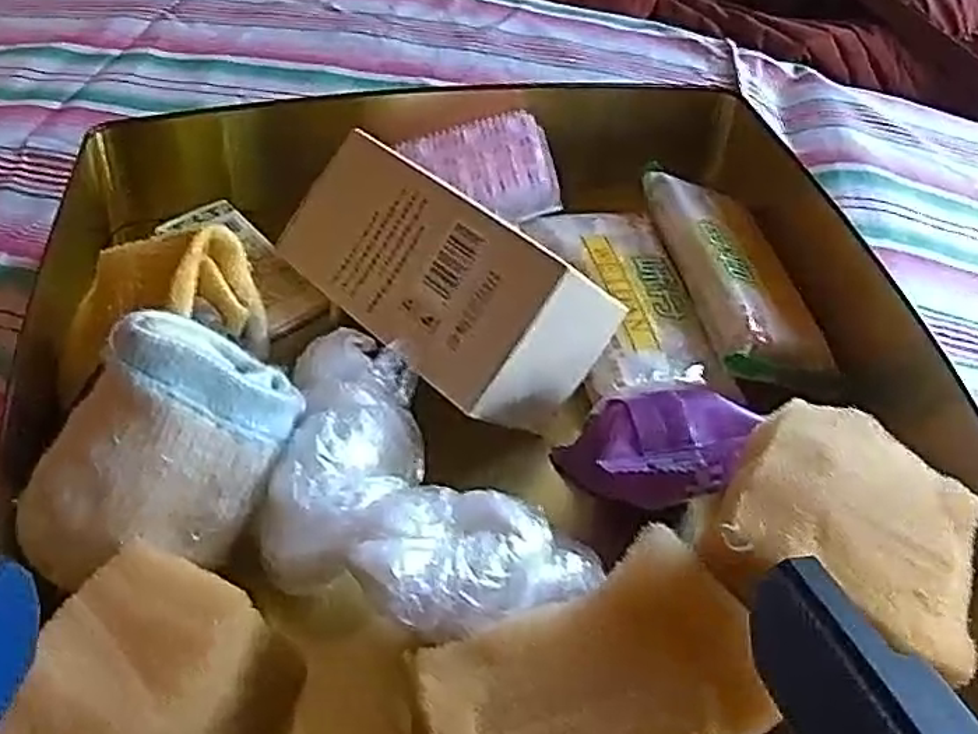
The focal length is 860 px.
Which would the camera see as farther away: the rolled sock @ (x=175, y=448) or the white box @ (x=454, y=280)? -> the white box
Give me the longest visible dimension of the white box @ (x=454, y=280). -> ~107 mm
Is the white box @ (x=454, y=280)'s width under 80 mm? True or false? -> true
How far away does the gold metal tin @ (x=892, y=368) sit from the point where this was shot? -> ~252 mm
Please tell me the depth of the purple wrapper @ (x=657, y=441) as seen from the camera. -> ~215 mm
